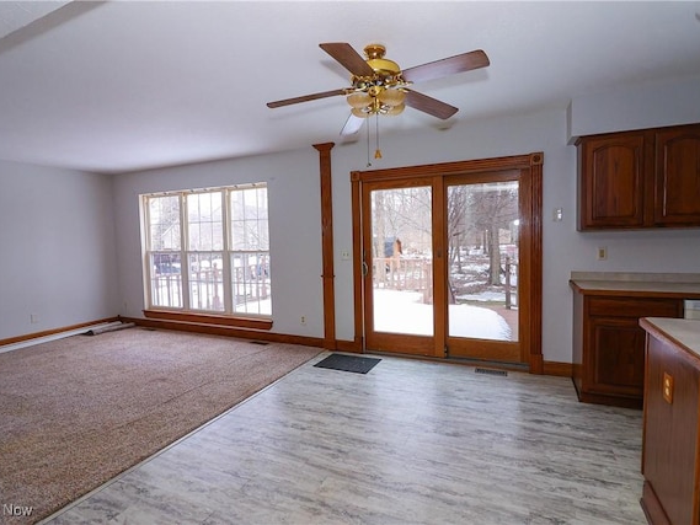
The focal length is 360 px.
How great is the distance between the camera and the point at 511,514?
5.62ft

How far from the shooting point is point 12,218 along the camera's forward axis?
4743 mm

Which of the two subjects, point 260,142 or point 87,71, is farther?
point 260,142

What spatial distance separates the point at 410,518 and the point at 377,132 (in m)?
3.32

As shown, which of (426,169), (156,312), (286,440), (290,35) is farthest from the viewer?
(156,312)

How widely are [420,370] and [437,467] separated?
154 centimetres

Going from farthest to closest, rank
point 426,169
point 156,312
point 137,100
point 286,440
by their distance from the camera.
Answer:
point 156,312
point 426,169
point 137,100
point 286,440

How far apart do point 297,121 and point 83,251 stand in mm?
4240

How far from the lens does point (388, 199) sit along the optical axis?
4058 millimetres

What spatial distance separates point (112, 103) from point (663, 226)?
4.47 m

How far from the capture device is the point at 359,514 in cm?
175

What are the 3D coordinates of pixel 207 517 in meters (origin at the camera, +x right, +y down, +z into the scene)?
(-0.69, 1.23, 1.77)

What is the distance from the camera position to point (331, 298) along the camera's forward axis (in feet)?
14.2

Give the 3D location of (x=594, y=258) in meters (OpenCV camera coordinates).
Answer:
(2.20, -0.03, 3.21)

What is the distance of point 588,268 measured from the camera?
3239 millimetres

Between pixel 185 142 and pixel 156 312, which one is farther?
pixel 156 312

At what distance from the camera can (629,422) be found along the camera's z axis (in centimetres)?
250

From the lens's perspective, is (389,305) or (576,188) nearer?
(576,188)

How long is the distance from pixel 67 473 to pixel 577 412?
132 inches

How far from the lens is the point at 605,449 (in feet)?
7.18

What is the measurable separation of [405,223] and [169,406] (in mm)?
2791

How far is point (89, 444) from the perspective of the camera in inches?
94.8

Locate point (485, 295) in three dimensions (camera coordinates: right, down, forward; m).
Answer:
(1.39, 0.34, 3.70)
